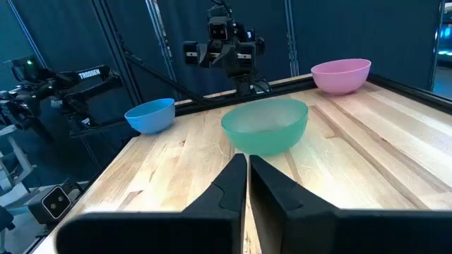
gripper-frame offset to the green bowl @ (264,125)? Right: 7.8 cm; down: 12.5 cm; forward: 39.7 cm
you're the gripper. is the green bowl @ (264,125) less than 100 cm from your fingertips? Yes
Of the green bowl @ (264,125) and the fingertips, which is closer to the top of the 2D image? The green bowl @ (264,125)
